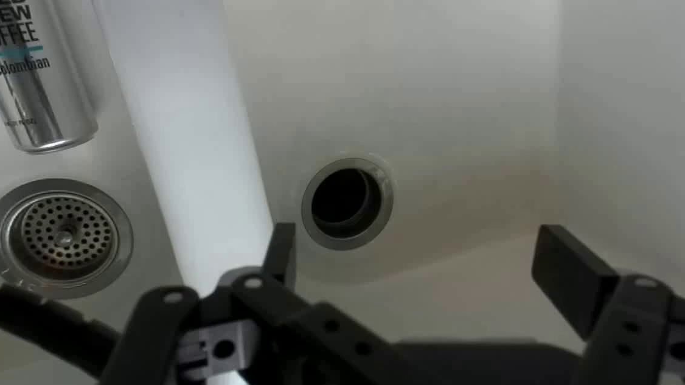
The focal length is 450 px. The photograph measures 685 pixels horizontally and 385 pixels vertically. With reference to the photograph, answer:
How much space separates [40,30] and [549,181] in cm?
52.6

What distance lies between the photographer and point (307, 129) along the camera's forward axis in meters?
0.43

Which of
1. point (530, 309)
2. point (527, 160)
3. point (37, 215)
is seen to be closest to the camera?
point (37, 215)

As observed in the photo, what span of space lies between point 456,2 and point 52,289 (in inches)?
18.36

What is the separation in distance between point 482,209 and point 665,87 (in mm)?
207

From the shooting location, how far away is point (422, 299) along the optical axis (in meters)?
0.47

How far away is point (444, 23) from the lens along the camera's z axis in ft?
1.42

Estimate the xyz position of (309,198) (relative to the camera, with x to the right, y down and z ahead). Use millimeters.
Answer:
(-33, 6, 455)

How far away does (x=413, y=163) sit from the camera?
0.47 meters

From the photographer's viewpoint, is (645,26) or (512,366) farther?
(645,26)

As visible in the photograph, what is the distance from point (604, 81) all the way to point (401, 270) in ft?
0.93

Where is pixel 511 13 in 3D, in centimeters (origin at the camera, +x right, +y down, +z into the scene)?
(16.8, -17.8, 45.0)

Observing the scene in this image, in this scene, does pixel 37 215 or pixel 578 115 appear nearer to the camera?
pixel 37 215

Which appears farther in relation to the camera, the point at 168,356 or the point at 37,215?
the point at 37,215

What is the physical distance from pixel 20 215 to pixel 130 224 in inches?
3.53

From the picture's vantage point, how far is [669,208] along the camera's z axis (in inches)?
17.20

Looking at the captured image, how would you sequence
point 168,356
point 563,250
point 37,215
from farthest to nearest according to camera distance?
point 37,215, point 563,250, point 168,356

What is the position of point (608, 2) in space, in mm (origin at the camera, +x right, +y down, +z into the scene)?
(247, -177, 423)

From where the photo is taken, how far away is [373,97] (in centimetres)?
43.6

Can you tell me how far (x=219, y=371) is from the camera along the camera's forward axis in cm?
11.5

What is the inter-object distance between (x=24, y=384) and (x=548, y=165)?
570mm

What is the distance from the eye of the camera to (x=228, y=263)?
0.23 metres

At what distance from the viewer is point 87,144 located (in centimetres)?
38.2
